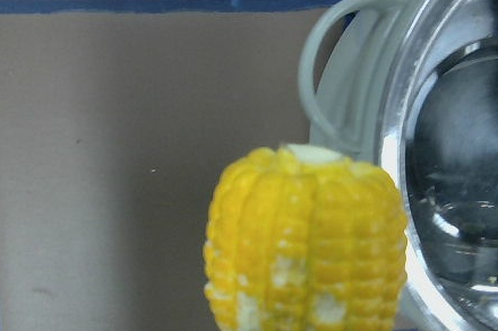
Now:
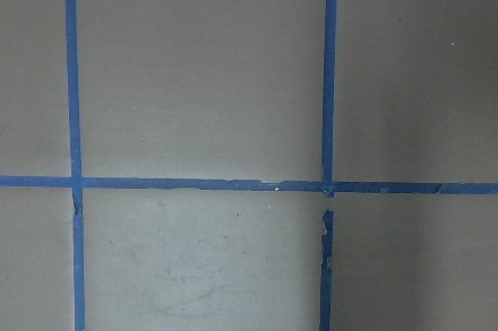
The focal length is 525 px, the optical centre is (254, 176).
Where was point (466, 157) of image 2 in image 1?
[187, 317]
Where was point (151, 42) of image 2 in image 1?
out of view
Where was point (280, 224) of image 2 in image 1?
out of view
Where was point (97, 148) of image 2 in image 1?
out of view
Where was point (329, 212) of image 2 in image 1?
out of view
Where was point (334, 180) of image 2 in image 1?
out of view
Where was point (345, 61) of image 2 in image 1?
[4, 200]
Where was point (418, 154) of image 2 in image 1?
[121, 319]
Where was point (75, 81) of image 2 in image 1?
out of view
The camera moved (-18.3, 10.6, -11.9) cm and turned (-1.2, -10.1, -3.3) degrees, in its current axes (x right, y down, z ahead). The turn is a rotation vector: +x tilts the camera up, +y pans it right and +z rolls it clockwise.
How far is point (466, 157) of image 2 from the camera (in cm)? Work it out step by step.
Match in image 1: (187, 317)
Lens distortion: small
With the camera's turn undone = (187, 317) rotated by (1.2, 10.1, 3.3) degrees = (272, 303)
Disparity in x = 272 - 466 = -194 px
Pixels from centre = 272 - 254 = 18 px
Depth = (focal length * move right - pixels from centre * move ahead) / disparity = (525 * (-18.3) - 18 * (-11.9)) / (-194) = (-9607.5 - (-214.2)) / (-194) = -9393.3 / (-194) = 48.4 cm
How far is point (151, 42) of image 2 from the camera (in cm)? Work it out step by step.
Match in image 1: out of view, so can't triangulate
Depth ≈ 48.7 cm
